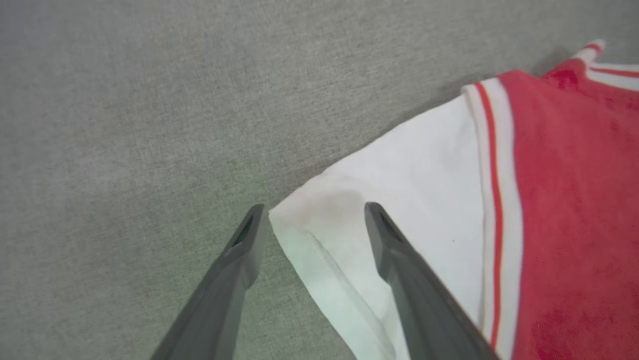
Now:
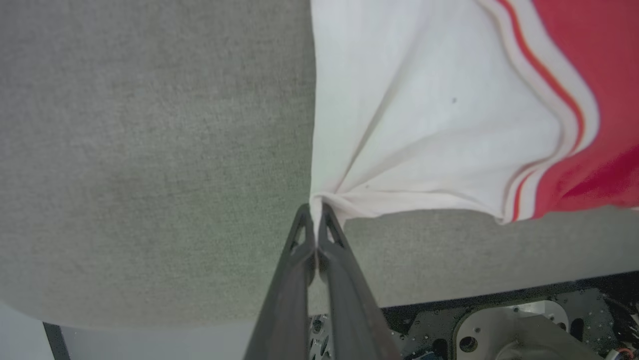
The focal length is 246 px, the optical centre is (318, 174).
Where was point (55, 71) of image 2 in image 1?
out of view
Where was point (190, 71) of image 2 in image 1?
out of view
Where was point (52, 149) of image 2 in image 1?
out of view
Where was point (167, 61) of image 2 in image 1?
out of view
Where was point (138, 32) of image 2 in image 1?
out of view
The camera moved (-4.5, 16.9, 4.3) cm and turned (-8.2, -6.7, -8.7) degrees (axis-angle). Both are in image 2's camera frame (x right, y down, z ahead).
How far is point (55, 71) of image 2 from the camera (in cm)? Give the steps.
Same point in image 1: out of view, so can't triangulate
Estimated depth ≈ 14.1 cm
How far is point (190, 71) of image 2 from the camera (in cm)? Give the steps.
Same point in image 1: out of view, so can't triangulate
Estimated depth ≈ 13.4 cm
